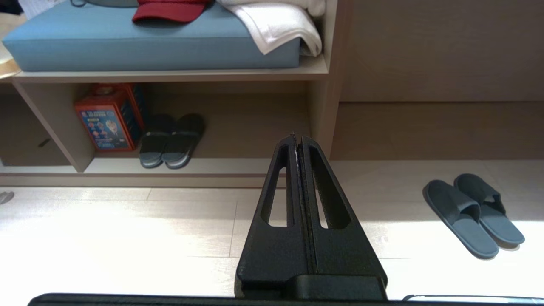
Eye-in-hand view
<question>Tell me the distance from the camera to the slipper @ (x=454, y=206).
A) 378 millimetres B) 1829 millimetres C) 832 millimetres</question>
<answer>C) 832 millimetres</answer>
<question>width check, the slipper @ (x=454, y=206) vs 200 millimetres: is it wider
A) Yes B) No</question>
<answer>B) No</answer>
